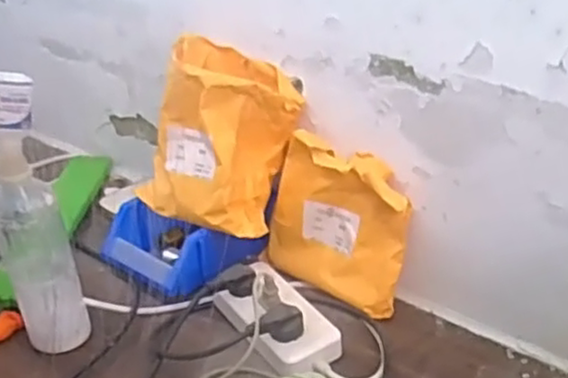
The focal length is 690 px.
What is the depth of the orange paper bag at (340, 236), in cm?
75.3
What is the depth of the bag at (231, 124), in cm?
76.3
